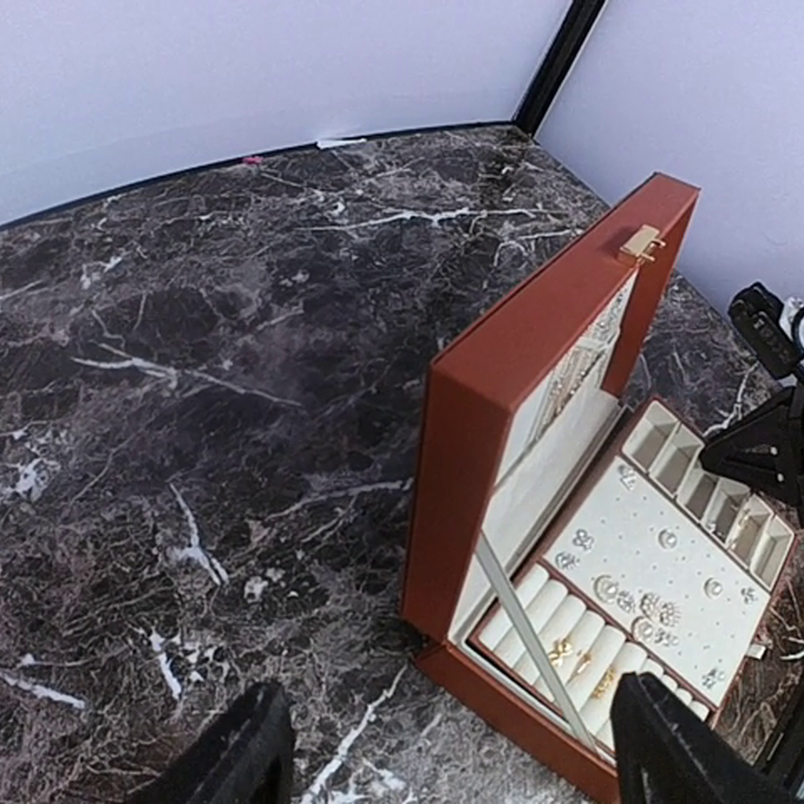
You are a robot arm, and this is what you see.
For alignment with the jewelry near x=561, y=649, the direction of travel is right.
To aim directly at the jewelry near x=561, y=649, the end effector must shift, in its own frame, down.
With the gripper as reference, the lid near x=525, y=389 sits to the right.
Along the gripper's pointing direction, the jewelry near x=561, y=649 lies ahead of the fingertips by 143 millimetres.
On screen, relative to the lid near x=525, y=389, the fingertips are lower.
